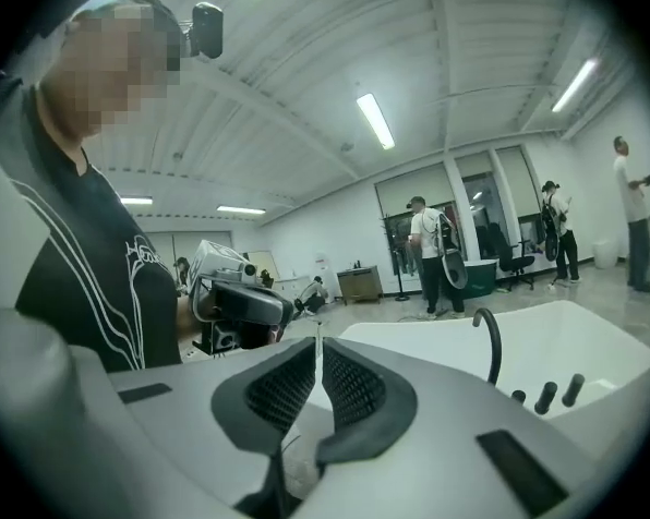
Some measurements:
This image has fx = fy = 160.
lens-to-pixel (334, 140) distance	2.06 meters
pixel (351, 257) camera range	3.62 meters
closest between pixel (299, 133) and pixel (326, 183)	pixel (299, 133)
